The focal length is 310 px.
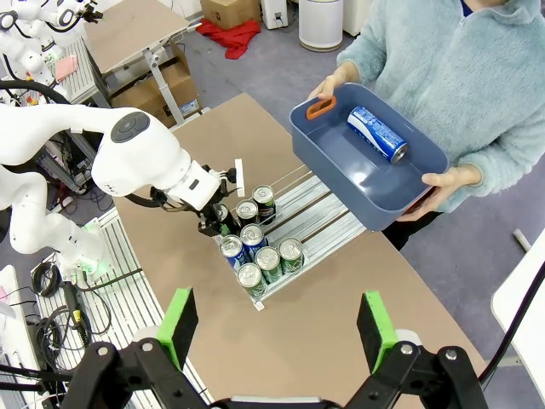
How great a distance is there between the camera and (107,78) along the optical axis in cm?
219.4

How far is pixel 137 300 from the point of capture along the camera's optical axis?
0.903 meters

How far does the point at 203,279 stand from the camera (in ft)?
2.551

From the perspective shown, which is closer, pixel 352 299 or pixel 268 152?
pixel 352 299

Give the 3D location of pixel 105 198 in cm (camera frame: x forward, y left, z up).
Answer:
(200.8, 121.4, 9.6)

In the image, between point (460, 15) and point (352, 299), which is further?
point (352, 299)

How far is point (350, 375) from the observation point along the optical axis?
0.635 m

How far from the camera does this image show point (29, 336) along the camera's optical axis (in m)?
0.824

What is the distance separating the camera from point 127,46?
1507 mm

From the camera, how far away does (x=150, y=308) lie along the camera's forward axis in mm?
888

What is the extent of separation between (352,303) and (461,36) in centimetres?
63.6

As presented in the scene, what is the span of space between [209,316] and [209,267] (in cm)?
13.2

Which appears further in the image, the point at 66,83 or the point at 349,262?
the point at 66,83

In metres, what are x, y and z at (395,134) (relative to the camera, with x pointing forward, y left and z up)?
(0.593, -0.260, 0.163)

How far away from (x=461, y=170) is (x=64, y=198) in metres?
2.517

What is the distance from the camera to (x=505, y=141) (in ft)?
1.615

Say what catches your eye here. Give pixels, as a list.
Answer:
- bin [341, 166]

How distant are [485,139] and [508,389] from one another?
1.639 m
